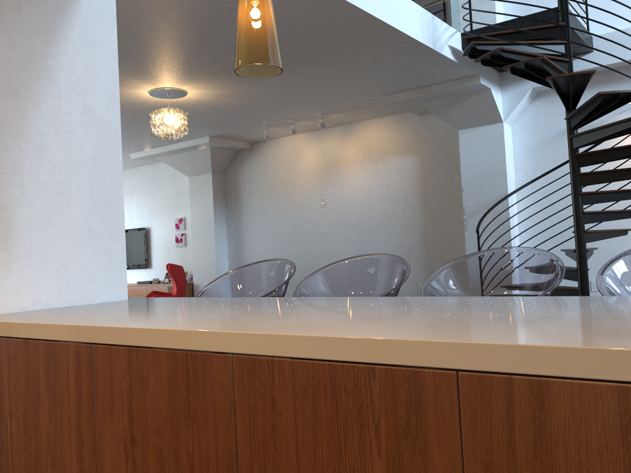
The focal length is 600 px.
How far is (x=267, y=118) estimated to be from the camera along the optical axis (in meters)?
8.51

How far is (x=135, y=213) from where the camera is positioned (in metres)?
12.3

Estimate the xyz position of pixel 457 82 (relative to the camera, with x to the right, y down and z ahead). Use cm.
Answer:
(168, -182, 706)

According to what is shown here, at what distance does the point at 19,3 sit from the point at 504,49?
13.5 feet

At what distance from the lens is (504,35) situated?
19.7 ft

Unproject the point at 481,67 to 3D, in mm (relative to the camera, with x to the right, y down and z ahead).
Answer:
(1942, -1978, 6956)

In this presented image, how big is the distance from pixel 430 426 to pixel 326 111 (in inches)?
296

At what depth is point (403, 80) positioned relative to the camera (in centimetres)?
697

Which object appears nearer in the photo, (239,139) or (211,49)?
(211,49)

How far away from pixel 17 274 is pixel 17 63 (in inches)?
34.7

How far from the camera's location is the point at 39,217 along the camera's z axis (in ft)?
8.44

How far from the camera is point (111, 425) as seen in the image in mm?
1696

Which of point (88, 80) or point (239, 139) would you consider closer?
point (88, 80)

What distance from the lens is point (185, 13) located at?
187 inches

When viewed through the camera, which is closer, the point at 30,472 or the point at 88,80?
the point at 30,472

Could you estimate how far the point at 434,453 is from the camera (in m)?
1.11

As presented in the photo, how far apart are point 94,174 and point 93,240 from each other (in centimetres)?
31

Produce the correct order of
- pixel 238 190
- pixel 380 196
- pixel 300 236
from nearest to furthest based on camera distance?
pixel 380 196, pixel 300 236, pixel 238 190

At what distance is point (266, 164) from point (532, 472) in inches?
370

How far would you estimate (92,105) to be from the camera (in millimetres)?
2808

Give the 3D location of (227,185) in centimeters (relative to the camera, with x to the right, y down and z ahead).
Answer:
(-158, -91, 1074)

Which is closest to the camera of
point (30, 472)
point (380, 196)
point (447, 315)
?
point (447, 315)

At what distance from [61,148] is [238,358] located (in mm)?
1721
